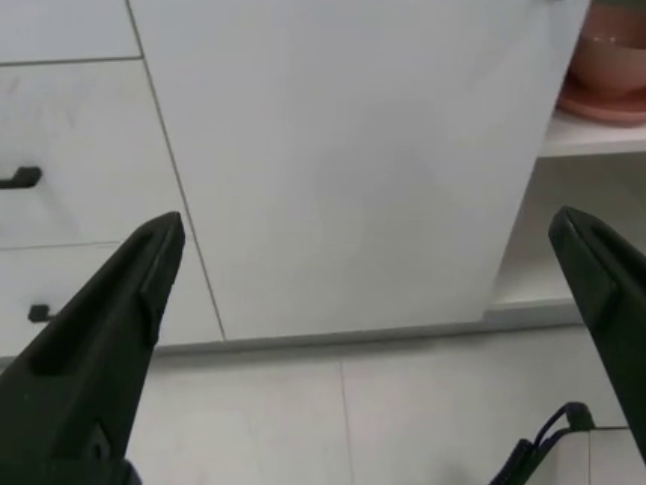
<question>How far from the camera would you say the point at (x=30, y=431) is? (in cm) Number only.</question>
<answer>6.8</answer>
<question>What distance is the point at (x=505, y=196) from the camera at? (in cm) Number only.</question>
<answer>57.5</answer>
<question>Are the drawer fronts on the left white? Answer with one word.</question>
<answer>Yes</answer>
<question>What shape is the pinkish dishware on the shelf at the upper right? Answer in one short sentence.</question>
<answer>The pinkish dishware is round.</answer>
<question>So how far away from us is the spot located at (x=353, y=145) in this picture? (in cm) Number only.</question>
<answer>50.1</answer>
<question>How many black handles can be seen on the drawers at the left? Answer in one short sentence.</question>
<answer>There are two black handles on the drawers.</answer>
